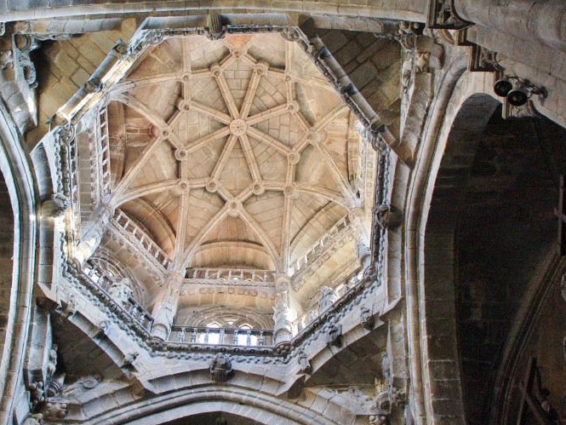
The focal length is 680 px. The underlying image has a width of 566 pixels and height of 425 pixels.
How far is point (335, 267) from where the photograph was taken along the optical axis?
2076cm

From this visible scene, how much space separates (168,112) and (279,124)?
4247mm

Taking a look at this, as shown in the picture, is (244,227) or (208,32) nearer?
(208,32)

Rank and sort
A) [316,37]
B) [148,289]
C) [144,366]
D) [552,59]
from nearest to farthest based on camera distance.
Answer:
[552,59] → [316,37] → [144,366] → [148,289]

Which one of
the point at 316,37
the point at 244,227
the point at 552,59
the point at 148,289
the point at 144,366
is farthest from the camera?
the point at 244,227

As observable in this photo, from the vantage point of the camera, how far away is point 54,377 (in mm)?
13336

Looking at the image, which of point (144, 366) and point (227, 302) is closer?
point (144, 366)

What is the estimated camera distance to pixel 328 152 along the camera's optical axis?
2442cm

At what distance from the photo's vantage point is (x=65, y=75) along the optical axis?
12.3 metres

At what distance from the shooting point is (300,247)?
79.5 feet

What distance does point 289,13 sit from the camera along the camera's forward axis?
37.7ft

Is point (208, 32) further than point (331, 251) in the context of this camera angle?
No

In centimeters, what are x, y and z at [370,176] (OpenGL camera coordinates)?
(245, 101, -1950)

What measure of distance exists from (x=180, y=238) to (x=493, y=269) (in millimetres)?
13313

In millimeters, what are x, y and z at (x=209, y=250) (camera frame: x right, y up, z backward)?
(-2679, -1400, -24722)

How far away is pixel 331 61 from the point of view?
12.3 m

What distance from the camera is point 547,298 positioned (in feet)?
41.3

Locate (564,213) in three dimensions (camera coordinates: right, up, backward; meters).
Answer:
(2.99, -0.01, -7.55)

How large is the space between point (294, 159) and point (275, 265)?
452 cm

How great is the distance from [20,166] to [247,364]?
632 centimetres

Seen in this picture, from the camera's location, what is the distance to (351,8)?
32.7ft

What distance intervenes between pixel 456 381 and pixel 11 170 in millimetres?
8658

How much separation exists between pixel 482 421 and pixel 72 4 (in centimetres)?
961
